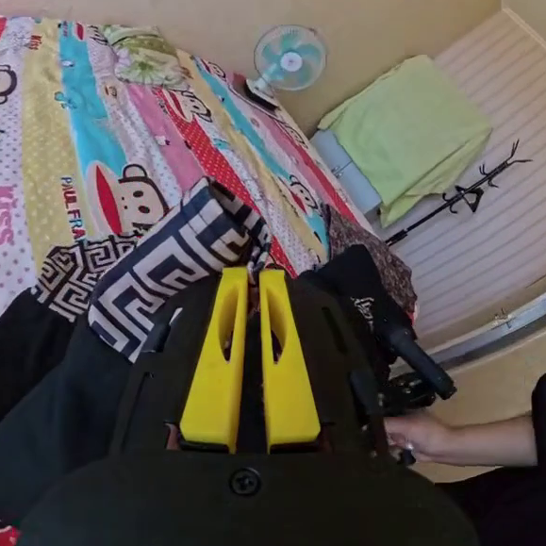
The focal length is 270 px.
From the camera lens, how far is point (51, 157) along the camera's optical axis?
1.101ft

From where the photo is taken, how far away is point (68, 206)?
32.9cm

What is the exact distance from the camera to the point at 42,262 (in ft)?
0.89

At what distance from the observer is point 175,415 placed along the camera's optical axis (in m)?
0.06

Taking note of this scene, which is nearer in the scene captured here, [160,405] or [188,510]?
[188,510]

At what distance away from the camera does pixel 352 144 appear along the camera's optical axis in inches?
71.11

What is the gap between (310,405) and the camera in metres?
0.07

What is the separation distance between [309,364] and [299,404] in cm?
1.4

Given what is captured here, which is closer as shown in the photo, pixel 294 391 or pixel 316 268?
pixel 294 391

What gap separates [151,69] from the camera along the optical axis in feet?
2.13

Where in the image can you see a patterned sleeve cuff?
(178, 256)

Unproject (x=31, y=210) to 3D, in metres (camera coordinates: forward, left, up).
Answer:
(0.282, 0.349, 0.092)

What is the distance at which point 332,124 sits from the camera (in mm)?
1840

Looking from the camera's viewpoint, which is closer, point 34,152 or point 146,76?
point 34,152

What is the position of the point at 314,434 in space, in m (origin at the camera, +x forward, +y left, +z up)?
(0.061, -0.011, -0.041)

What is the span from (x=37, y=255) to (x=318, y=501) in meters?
0.40

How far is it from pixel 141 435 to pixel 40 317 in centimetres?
28.7
